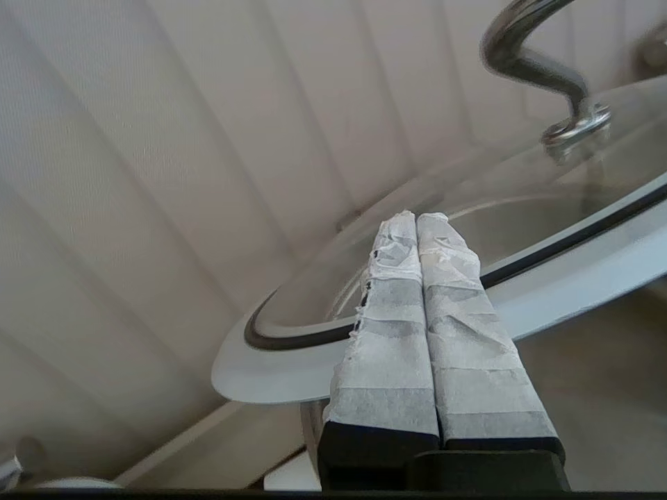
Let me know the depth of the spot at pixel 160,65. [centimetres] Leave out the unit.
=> 33.5
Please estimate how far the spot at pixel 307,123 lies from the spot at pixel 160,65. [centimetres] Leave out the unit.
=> 12.4
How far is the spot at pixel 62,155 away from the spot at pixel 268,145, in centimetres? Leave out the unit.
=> 15.1
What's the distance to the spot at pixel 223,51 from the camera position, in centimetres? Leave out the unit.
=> 34.7
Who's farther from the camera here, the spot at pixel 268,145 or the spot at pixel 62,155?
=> spot at pixel 268,145
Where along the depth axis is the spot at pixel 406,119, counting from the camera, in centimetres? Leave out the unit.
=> 44.8
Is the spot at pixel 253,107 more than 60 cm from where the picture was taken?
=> no
